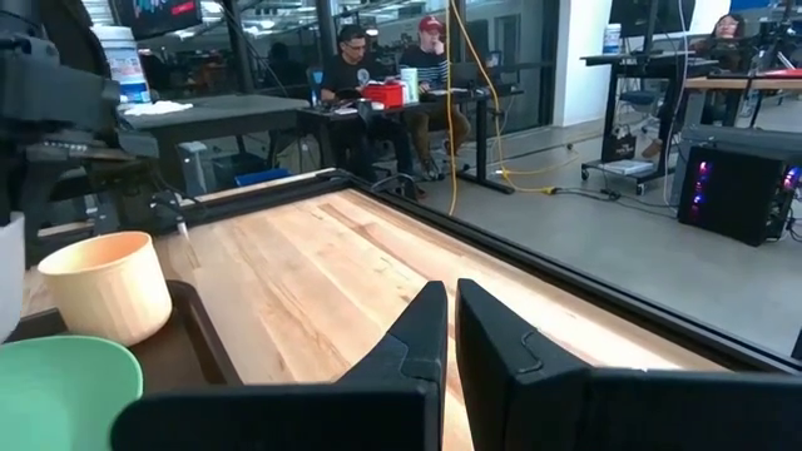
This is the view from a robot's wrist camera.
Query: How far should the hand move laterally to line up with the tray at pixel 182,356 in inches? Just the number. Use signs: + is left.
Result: 8.6
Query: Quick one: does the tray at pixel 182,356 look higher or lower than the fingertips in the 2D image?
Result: lower
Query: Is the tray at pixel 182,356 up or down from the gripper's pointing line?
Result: down
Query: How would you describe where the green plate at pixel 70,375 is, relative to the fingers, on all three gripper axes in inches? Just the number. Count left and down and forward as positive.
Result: [11.3, 7.0, 6.6]
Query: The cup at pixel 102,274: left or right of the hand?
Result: left
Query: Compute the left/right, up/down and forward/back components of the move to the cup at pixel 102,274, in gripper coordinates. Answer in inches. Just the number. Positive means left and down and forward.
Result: [10.8, 4.2, 8.3]
